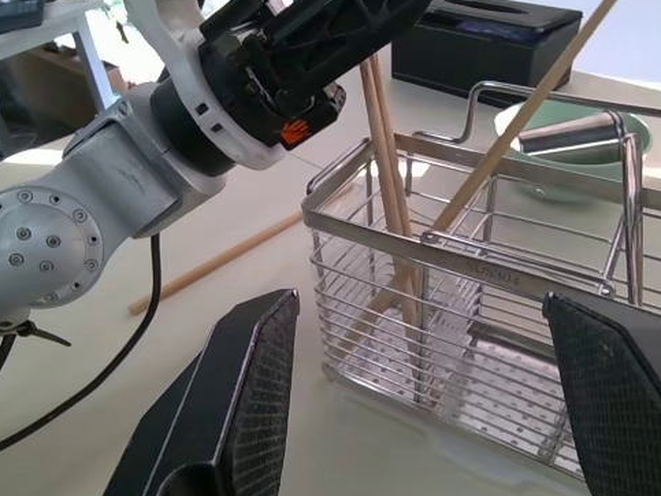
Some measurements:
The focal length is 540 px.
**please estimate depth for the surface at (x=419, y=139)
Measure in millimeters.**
286 millimeters.

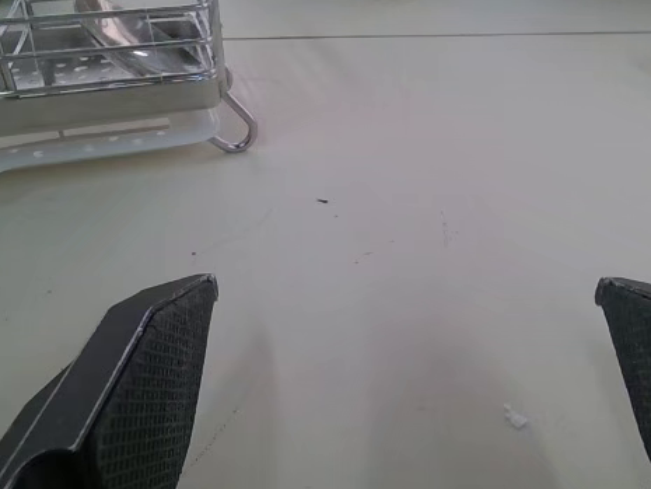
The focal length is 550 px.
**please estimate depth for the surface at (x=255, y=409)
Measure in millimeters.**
112 millimeters.

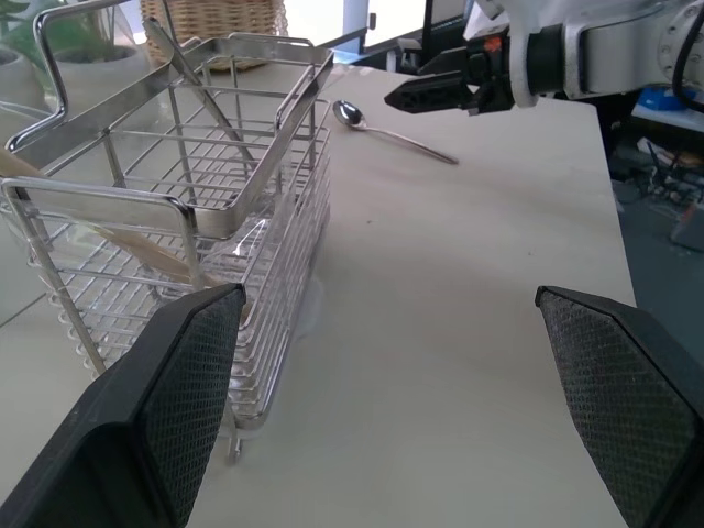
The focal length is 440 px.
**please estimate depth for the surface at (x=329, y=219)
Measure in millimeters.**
378 millimeters.

